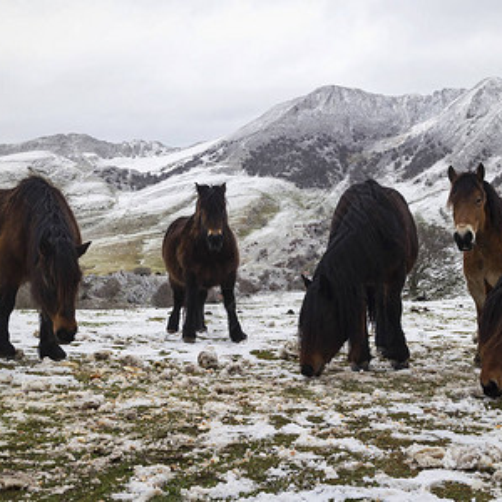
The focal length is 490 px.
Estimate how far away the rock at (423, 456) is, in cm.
342.0
